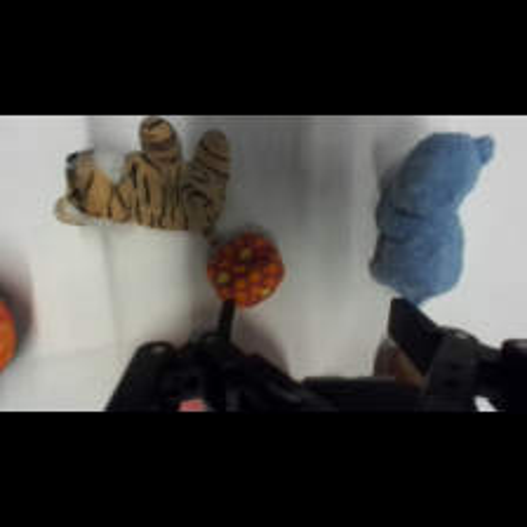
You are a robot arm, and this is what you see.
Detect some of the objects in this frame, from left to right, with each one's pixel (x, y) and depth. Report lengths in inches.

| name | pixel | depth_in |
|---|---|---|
| orange patterned ball | [8, 344] | 9.6 |
| plush tiger toy | [154, 187] | 8.1 |
| orange patterned ball | [250, 269] | 9.8 |
| blue plush bear | [419, 255] | 10.2 |

